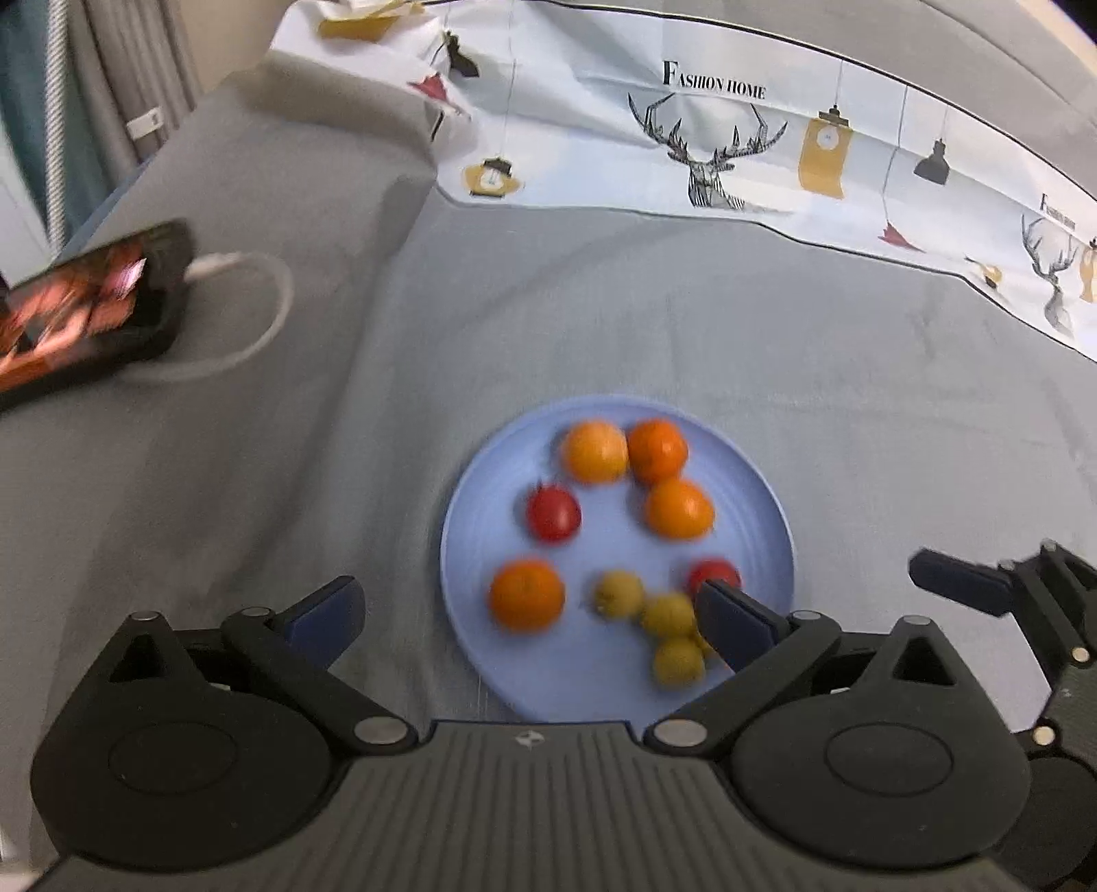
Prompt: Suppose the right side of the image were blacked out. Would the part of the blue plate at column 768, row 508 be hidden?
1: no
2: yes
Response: 2

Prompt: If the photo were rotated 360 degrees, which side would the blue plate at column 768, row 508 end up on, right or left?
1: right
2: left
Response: 1

